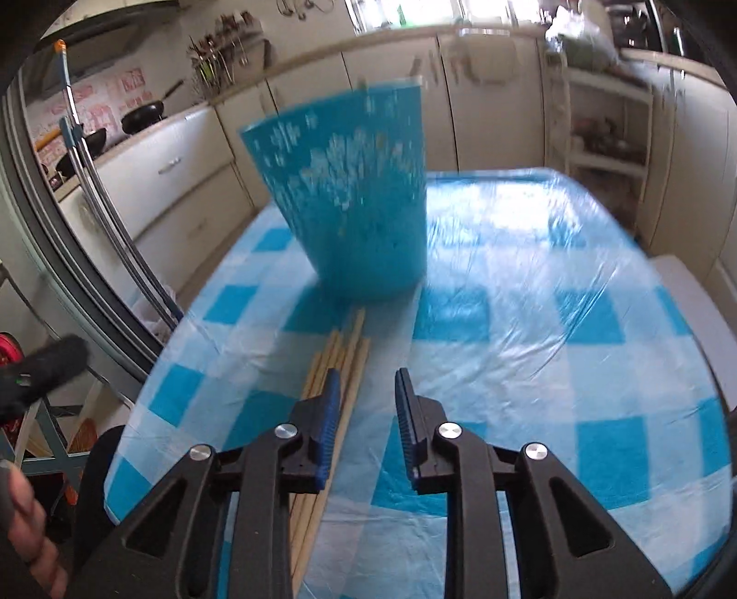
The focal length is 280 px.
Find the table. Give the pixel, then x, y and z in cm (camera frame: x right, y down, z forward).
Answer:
(529, 322), at (11.6, 1.0, 18.1)

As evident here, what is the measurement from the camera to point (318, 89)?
0.89 metres

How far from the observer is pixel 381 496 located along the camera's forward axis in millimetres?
127

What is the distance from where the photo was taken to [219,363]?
0.22 meters

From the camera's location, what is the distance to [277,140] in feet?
0.43

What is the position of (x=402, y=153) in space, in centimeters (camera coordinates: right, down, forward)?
(2.0, -9.3, 15.1)

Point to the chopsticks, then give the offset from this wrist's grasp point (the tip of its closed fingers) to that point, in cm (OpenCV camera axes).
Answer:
[352,378], offset (-1.2, 1.0, 5.5)

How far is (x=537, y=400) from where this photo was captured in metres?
0.14

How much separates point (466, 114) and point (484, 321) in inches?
40.03

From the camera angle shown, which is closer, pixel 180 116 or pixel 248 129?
pixel 248 129

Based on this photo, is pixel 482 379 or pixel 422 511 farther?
pixel 482 379

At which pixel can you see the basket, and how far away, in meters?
(349, 198), 0.159 meters

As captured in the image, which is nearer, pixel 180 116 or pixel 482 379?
pixel 482 379

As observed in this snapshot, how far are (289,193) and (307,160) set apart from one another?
0.03 meters

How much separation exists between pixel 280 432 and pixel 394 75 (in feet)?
3.83

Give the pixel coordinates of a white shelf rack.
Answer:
(603, 133)

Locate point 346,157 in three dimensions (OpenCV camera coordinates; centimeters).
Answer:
(-1.2, -8.2, 13.9)

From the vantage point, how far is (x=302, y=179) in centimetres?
15.0

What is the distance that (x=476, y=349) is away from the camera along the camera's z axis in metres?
0.18

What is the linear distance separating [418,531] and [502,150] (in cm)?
118.6

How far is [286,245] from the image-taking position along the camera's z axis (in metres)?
0.33
